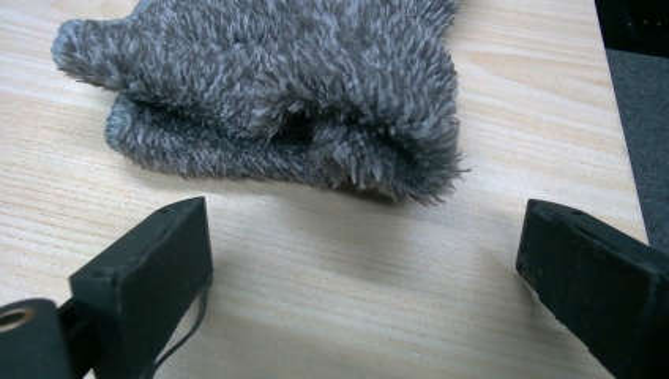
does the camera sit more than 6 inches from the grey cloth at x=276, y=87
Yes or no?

no

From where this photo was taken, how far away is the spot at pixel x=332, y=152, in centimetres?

9.2

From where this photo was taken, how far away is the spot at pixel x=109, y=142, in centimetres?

10.8

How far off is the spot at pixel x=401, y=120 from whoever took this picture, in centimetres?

8.2

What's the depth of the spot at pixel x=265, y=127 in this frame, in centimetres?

8.9

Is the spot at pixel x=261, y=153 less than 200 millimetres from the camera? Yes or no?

yes

